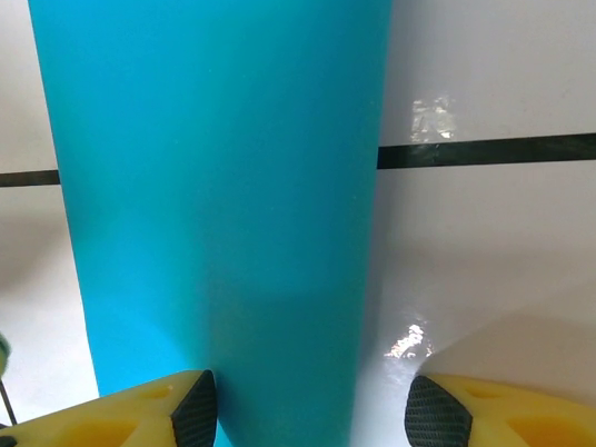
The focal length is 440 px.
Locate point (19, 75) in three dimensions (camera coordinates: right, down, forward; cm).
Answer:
(-7.0, -3.7, 11.2)

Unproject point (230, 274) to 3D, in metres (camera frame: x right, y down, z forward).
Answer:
(-0.014, 0.010, 0.092)

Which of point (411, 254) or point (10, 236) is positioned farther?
point (10, 236)

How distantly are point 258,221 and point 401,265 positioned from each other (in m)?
0.028

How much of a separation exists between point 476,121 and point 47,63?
96mm

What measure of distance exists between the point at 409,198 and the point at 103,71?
0.069 meters

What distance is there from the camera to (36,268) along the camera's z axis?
13.5cm

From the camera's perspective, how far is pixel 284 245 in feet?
0.274

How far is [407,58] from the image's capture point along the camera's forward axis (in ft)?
0.232

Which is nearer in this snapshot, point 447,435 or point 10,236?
point 447,435

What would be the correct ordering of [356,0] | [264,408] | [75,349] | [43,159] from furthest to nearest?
[75,349]
[43,159]
[264,408]
[356,0]

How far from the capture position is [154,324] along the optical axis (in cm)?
10.9

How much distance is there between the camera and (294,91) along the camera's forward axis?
0.074 m

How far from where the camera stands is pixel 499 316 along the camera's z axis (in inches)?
3.02

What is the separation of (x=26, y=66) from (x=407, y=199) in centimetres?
9.8

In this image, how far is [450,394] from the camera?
7.5cm

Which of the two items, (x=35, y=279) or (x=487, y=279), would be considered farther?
(x=35, y=279)

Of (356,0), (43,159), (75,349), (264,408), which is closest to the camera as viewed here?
(356,0)

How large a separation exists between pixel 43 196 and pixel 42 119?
22mm

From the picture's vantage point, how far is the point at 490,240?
73mm

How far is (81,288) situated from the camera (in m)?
0.124

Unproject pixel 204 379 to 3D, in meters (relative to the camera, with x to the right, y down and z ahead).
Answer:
(-0.018, 0.031, 0.086)
